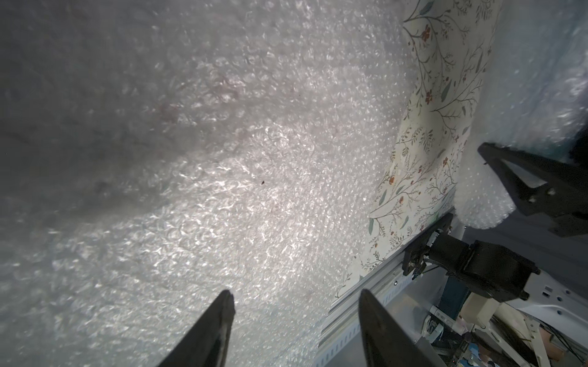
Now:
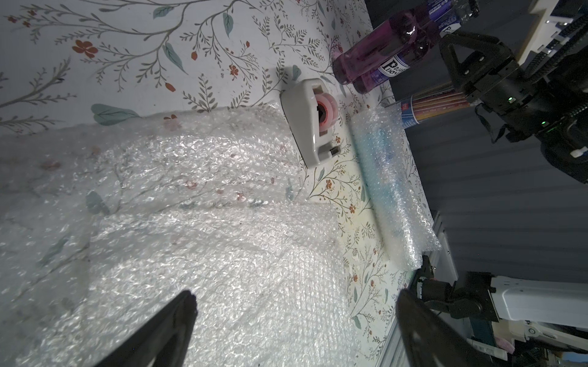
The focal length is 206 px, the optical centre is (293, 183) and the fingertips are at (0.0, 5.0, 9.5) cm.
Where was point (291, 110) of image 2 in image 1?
out of view
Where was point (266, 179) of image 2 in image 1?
out of view
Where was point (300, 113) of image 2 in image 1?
out of view
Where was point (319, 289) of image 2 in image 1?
[361, 154]
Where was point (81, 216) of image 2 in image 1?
out of view
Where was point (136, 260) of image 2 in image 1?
out of view
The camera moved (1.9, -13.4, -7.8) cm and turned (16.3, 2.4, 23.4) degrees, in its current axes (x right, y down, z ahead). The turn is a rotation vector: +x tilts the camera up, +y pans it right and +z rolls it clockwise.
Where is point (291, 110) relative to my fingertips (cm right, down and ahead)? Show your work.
In image 1: out of view, so can't triangulate
Depth ≈ 30.4 cm
Right of the camera ≈ -0.4 cm
Down from the camera ≈ -10.0 cm
Offset = (right, down, depth) - fingertips = (-0.4, -10.0, 30.4) - (0.0, 5.0, 9.5) = (-0.4, -15.0, 20.9) cm
Would closing now pinch that exact spot? no
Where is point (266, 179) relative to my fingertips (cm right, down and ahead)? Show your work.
In image 1: out of view, so can't triangulate
Depth ≈ 27.4 cm
Right of the camera = (x - centre x) · depth / focal length = (266 - 293) · 27.4 / 206 = -3.6 cm
Down from the camera = (y - centre y) · depth / focal length = (179 - 183) · 27.4 / 206 = -0.5 cm
Offset = (right, down, depth) - fingertips = (-3.6, -0.5, 27.4) - (0.0, 5.0, 9.5) = (-3.6, -5.5, 17.9) cm
Would closing now pinch that exact spot? no
